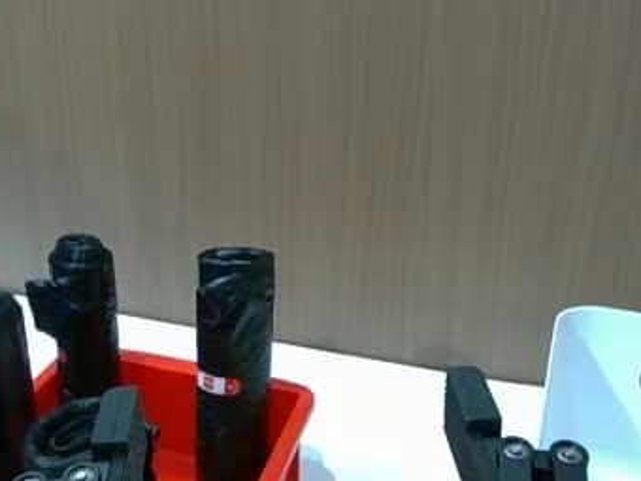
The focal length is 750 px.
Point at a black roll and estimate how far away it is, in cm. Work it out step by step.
Pixel: (236, 280)
Opposite edges: (198, 381), (268, 381)
Apparent size = 268 − 198 = 70 px
True size ≈ 4.1 cm
Depth = focal length × true size ÷ apparent size = 750 × 4.1 ÷ 70 = 43.9 cm
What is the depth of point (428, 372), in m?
0.614
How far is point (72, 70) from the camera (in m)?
0.640
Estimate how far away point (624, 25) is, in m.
0.494
